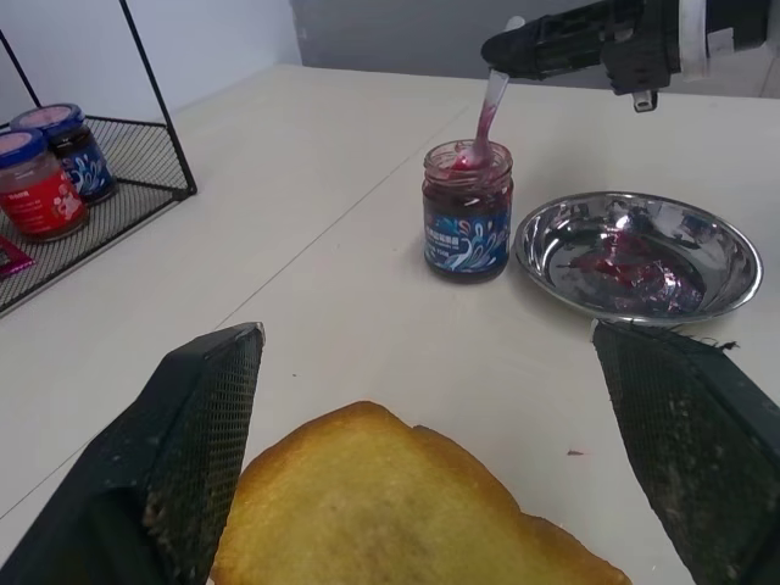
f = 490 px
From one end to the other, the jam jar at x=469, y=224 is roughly 88 mm.
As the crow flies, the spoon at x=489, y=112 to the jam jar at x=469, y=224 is 68 mm.
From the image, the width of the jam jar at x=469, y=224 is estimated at 51 mm.
